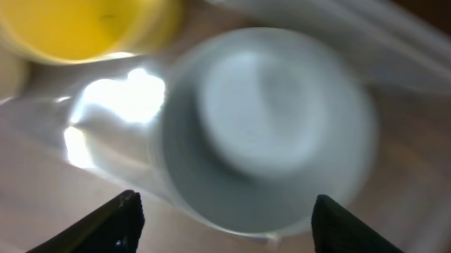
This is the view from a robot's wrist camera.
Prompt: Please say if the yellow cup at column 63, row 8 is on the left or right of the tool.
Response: left

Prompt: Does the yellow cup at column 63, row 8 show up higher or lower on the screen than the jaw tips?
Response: higher

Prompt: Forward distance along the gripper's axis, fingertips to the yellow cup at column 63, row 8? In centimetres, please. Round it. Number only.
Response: 7

